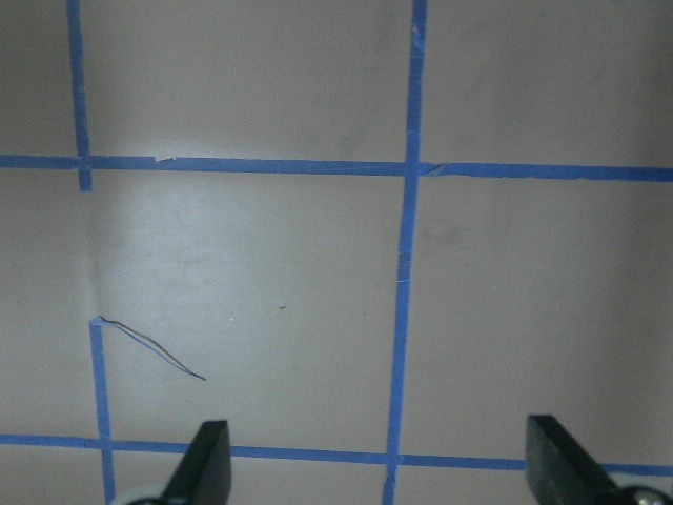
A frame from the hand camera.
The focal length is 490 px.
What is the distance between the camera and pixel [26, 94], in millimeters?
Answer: 362 mm
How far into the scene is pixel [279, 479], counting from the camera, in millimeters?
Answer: 422 mm
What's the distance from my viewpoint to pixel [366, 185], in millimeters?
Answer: 364 mm
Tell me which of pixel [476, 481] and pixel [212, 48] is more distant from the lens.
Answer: pixel [476, 481]
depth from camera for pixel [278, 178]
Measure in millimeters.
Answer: 366 mm
